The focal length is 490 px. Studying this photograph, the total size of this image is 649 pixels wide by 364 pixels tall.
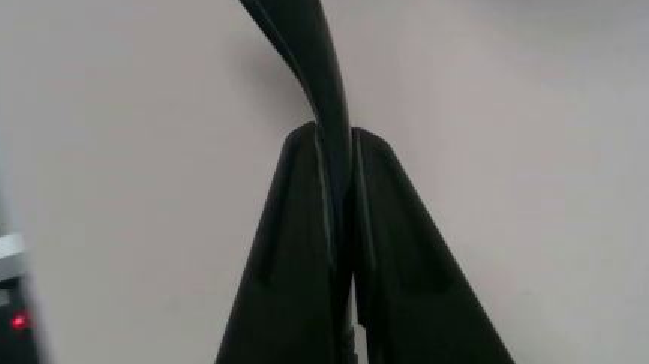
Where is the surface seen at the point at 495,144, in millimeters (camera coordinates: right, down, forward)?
(82, -19, 240)

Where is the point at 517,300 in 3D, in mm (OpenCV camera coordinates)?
(86, 52, 226)

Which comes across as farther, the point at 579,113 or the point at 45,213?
the point at 579,113

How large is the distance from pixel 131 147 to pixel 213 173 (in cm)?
3.4

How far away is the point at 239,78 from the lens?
0.21 metres

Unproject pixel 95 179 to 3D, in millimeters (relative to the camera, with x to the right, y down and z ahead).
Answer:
(-88, -1, 183)

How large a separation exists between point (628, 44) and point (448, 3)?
0.377 ft

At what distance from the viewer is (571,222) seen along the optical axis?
0.798 ft

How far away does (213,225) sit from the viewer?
19.2 cm

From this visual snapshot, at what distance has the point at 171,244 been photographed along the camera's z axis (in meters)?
0.19

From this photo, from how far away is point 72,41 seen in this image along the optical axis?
7.49 inches

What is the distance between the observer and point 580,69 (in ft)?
0.88

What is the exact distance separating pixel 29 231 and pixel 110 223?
2.8cm

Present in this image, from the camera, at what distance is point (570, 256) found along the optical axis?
0.24m

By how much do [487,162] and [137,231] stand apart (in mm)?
160

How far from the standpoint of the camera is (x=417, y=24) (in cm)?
24.1

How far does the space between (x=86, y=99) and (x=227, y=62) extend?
0.06 metres

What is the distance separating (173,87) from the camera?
0.652 ft

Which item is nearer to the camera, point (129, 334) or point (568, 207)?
point (129, 334)

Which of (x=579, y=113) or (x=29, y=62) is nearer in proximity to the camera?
(x=29, y=62)

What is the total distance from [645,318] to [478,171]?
0.354 feet
